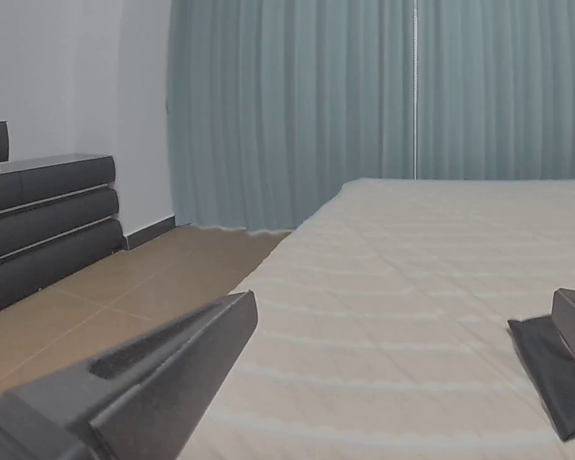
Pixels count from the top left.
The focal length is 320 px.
Depth reading at the spot at <543, 185>?
[1] 1.18 m
[2] 1.98 m
Answer:
[1] 1.18 m
Need the closer of the spot at <150, 73> and the spot at <399, 96> to the camera.
[1] the spot at <399, 96>
[2] the spot at <150, 73>
Answer:
[1] the spot at <399, 96>
depth from camera for the spot at <396, 136>
[1] 7.09 m
[2] 1.73 m
[3] 14.35 m
[4] 3.50 m
Answer:
[2] 1.73 m
Tell me the distance from the viewpoint to the spot at <226, 274>.
[1] 0.92 m
[2] 0.51 m
[3] 0.28 m
[4] 1.67 m
Answer:
[4] 1.67 m
What's the depth of the spot at <386, 81> in this frame?
[1] 1.64 m
[2] 0.63 m
[3] 1.02 m
Answer:
[1] 1.64 m
How far away from the viewer does the spot at <140, 140> sit?
[1] 2.01 m
[2] 1.28 m
[3] 3.15 m
Answer:
[1] 2.01 m
